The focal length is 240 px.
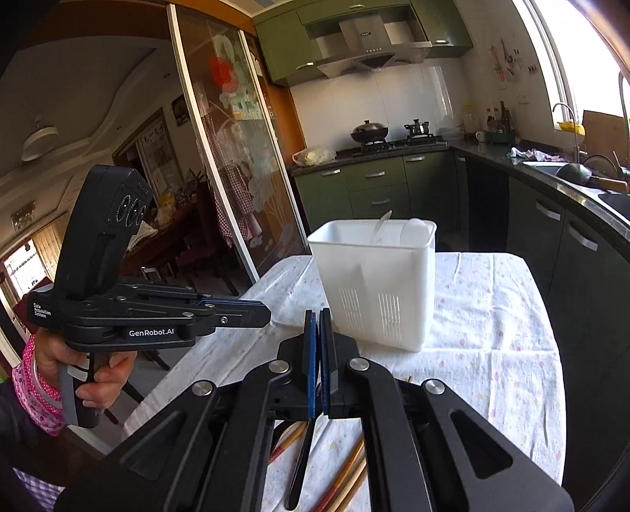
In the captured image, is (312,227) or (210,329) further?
(312,227)

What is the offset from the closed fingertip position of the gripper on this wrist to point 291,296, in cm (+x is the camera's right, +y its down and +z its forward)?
(-4.4, 3.6, 35.4)

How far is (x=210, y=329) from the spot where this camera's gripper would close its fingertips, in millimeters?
71

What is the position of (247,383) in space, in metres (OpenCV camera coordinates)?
(-0.021, 0.040, 0.070)

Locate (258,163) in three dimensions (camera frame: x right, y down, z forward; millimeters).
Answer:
(-363, -645, 1507)

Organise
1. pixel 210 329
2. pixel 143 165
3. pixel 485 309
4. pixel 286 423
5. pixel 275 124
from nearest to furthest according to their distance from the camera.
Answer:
pixel 210 329, pixel 286 423, pixel 485 309, pixel 275 124, pixel 143 165

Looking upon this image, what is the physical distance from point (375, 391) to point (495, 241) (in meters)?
1.294

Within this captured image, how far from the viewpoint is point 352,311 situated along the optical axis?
30.9 cm

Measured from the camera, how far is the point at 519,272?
1.074ft

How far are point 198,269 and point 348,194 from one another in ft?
6.595

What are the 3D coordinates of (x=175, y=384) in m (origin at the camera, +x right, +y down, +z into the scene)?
(-0.238, 0.215, 0.329)

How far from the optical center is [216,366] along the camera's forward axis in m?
0.355

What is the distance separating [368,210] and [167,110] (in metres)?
2.942

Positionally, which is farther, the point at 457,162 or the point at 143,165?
the point at 143,165

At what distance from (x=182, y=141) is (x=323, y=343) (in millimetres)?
3416

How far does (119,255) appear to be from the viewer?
0.429 ft

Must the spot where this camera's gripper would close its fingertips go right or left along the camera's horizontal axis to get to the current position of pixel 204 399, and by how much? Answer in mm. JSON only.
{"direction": "left", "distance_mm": 34}

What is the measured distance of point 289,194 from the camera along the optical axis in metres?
1.880

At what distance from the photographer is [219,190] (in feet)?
3.649

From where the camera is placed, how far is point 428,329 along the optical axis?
0.279 meters

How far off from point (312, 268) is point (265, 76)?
6.457 ft

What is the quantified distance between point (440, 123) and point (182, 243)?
2.784m

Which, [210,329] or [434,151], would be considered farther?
[434,151]

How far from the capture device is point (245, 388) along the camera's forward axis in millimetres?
68

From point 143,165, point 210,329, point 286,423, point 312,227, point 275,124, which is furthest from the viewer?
point 143,165

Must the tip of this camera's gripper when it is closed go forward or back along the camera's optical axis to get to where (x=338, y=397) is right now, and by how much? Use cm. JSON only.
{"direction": "back", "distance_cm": 6.0}

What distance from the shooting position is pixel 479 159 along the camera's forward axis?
3.161 ft
